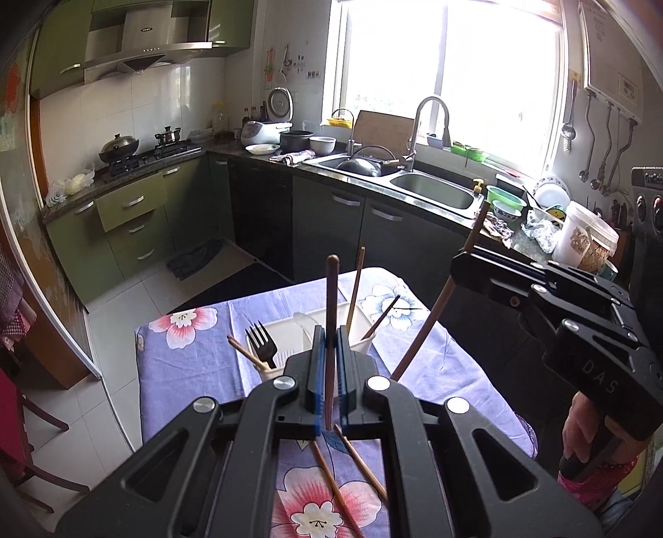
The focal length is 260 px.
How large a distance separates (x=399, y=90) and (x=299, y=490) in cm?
176.2

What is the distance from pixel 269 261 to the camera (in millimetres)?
1645

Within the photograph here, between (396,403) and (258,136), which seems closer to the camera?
(396,403)

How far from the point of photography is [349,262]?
1163 millimetres

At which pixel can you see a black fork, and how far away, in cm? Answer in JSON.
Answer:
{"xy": [260, 343], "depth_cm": 27.9}

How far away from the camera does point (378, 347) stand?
45.6cm

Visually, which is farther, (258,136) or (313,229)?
(258,136)

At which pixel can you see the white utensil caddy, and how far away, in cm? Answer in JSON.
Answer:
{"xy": [286, 331], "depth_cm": 29.8}

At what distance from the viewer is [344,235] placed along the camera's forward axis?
110.3cm

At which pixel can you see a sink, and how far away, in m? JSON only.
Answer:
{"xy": [431, 190], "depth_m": 1.134}

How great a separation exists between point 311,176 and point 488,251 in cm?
103.5

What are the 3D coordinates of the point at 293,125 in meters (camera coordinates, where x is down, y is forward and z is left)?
(-1.015, 1.547, 0.243)

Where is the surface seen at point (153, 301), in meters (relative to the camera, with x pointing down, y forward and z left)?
(0.201, 1.405, 1.174)

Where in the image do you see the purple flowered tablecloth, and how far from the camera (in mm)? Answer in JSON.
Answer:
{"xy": [186, 372], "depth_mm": 375}

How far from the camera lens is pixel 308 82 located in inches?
54.98

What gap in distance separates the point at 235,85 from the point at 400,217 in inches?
76.92

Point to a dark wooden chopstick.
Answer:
(331, 298)

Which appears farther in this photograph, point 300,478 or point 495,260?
point 300,478

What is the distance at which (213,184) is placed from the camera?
65.07 inches

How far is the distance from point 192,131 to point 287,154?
1259 millimetres

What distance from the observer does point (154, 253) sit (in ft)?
5.038

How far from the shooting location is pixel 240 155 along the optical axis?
1.313m
